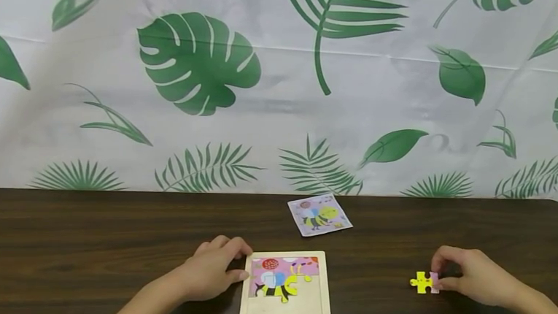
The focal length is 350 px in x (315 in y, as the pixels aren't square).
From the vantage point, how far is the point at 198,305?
43.8cm

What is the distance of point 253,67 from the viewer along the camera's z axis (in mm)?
463

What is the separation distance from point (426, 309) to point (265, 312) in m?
0.206

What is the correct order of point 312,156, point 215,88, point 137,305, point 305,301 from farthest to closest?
point 312,156 → point 215,88 → point 305,301 → point 137,305

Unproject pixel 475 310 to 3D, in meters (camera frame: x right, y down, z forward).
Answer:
(0.260, 0.227, 0.426)

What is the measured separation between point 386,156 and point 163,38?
0.364 metres

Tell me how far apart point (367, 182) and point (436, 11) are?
12.24 inches

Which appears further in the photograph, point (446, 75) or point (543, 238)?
point (543, 238)

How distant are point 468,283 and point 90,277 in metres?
0.464

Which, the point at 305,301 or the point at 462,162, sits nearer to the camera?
the point at 305,301

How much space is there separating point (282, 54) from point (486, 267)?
0.385 meters

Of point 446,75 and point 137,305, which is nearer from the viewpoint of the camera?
point 137,305

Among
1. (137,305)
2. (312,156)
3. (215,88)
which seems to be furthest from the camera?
(312,156)

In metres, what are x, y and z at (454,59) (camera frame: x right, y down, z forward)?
(0.239, -0.149, 0.449)

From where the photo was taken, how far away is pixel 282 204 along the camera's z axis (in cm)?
58.1

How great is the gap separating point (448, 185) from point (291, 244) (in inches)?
12.18

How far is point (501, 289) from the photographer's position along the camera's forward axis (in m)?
0.355

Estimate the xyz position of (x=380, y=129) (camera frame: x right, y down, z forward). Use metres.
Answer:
(0.155, -0.047, 0.520)

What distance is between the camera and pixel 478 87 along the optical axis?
0.472 m

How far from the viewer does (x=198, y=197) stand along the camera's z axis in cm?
60.2

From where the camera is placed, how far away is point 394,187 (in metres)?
0.598

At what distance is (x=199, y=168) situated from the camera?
0.574 meters

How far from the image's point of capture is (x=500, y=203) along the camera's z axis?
0.606 metres
